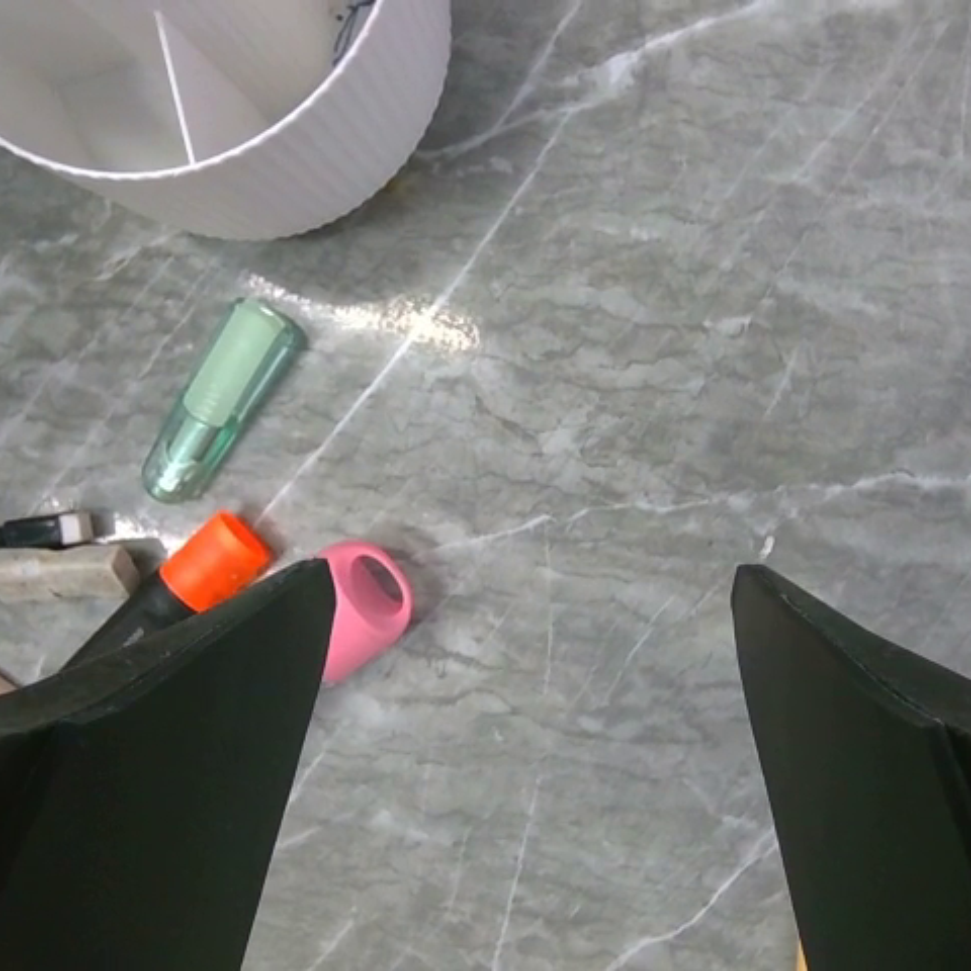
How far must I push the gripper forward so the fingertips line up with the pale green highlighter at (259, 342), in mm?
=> 146mm
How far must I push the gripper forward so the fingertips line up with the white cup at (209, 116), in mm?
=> 148mm
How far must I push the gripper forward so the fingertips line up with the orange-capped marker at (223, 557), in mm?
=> 85mm
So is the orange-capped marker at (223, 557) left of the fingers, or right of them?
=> left
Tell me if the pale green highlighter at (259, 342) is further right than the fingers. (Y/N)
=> N
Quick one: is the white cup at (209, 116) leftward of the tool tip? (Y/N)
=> Y
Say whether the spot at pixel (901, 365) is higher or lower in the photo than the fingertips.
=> higher
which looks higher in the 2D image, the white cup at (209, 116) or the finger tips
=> the white cup at (209, 116)
